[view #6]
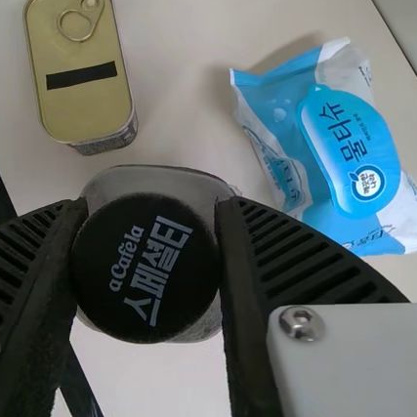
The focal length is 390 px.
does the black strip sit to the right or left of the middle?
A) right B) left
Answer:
B
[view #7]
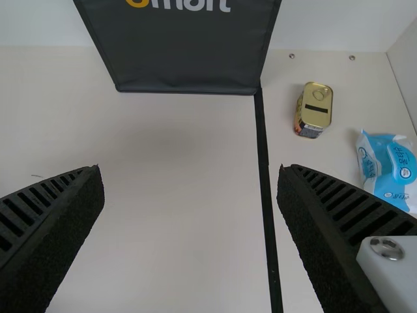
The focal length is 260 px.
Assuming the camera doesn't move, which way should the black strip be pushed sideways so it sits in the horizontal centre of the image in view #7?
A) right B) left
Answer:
B
